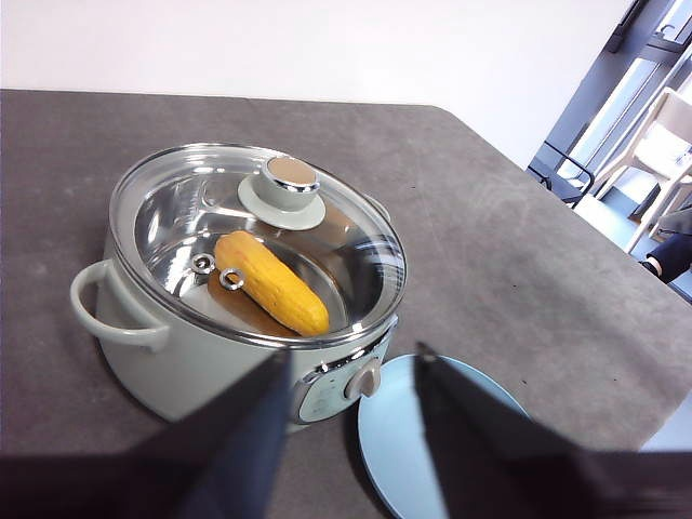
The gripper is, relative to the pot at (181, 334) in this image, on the right.
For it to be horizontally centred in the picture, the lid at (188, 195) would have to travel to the right.
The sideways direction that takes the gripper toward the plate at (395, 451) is right.
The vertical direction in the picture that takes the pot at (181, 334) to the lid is up.
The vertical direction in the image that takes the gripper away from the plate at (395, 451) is up.
